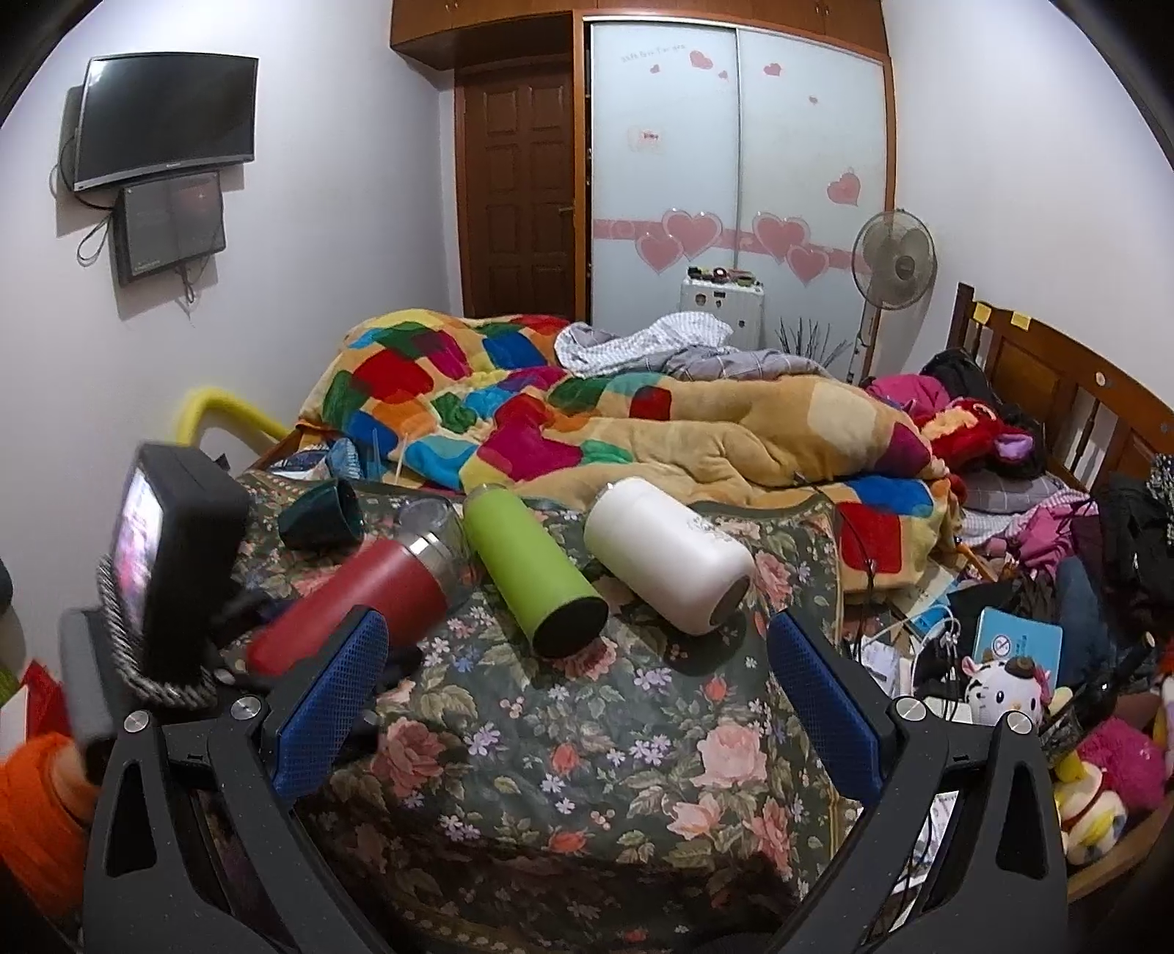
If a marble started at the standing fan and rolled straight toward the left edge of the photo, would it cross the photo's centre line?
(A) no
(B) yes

B

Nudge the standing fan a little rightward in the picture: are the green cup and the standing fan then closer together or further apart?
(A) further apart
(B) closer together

A

